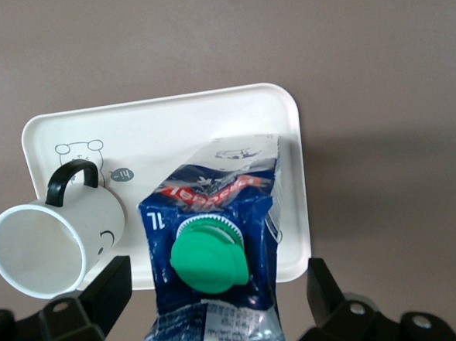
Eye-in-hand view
alignment offset from the gripper axis to the green cap (centimeters; count right and down as positive):
-0.4, -2.3
the cup located at (x=48, y=242) horizontal side vs hand:
left
sideways and up-down fingertip shift to the thin black handle (centimeters; positive means right and down):
-15.1, -2.8
the cup located at (x=48, y=242) offset from the gripper tips along pointing direction (centimeters):
15.4
end effector to the thin black handle axial (centimeters):
10.8
